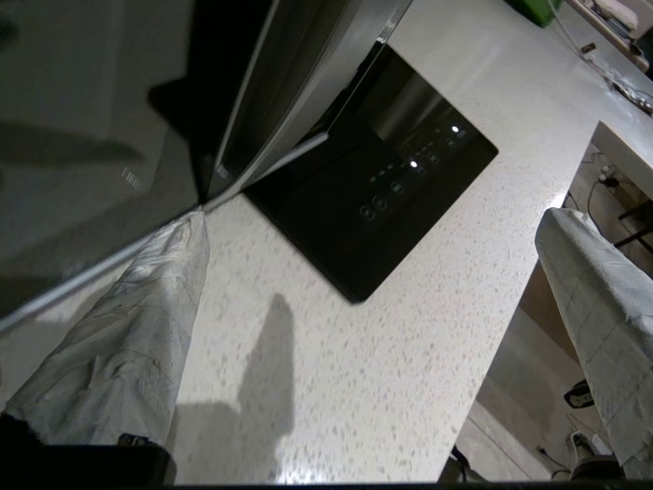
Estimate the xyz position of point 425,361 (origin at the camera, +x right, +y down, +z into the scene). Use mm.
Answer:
(66, 77, 291)

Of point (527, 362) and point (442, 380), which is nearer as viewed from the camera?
point (442, 380)

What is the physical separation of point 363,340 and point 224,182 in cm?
12.8

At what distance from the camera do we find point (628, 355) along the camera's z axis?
3.26 inches

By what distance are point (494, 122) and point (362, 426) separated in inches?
17.16

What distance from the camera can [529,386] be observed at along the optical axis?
134.4cm

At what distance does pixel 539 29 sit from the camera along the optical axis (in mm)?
839

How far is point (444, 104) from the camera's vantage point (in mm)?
495

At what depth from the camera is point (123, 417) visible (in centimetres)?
7.5

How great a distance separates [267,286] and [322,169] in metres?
0.115

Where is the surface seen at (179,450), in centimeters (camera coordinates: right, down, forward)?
(-6.7, 9.3, 19.9)

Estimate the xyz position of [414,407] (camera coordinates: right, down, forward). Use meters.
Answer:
(0.054, 0.100, 0.268)

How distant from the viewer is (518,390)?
1.315 m

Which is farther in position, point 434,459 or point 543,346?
point 543,346

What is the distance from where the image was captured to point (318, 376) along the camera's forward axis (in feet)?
0.823

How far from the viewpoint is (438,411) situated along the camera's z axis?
274 millimetres

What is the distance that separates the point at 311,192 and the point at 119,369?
0.823ft

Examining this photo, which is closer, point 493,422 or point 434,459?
point 434,459

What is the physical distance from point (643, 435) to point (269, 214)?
0.787ft

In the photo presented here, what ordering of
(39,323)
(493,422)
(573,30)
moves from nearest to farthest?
(39,323) < (573,30) < (493,422)

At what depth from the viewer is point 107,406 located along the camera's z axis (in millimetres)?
74

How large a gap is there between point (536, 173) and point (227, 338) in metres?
0.435

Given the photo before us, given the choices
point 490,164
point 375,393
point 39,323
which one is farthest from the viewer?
point 490,164
